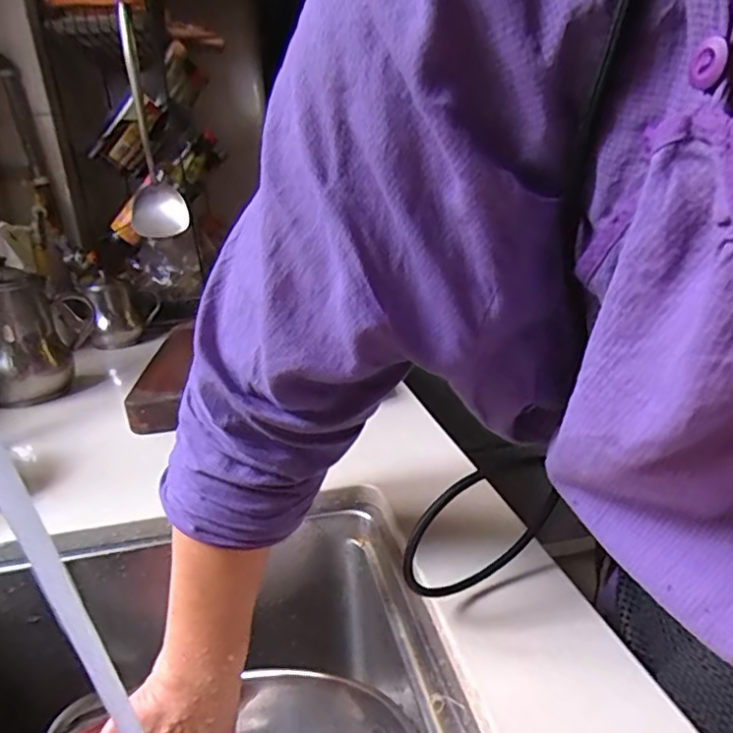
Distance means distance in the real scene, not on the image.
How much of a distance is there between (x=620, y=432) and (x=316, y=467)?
19.3cm

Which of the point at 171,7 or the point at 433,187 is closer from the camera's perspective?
the point at 433,187

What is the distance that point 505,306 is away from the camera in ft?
0.785

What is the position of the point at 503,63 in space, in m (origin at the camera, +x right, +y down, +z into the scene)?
(0.042, -0.094, 0.188)

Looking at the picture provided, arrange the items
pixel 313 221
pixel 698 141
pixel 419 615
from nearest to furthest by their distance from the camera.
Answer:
pixel 698 141 < pixel 313 221 < pixel 419 615

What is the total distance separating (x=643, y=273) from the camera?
0.172 meters

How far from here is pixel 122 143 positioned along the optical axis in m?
1.010

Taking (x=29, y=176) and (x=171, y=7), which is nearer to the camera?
(x=29, y=176)

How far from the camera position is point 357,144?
0.224 m

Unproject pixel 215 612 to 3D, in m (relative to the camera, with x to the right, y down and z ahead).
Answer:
(-0.098, 0.160, 0.365)

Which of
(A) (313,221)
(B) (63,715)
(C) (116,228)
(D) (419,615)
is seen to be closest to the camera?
(A) (313,221)

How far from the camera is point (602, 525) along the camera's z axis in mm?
256

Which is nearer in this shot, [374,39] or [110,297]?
[374,39]

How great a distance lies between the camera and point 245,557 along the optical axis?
0.369 meters

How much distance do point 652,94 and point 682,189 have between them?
0.036 meters

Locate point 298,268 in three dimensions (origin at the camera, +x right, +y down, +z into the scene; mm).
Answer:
(-30, -43, 256)

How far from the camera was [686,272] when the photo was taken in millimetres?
165

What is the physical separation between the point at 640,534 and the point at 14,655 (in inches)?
20.98

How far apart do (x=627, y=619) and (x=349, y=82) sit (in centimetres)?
31.2

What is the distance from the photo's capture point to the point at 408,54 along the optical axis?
0.190 metres

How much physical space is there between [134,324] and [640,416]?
0.968 m

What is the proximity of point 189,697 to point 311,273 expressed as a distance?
29.7 cm

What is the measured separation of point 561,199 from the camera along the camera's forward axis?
212 mm
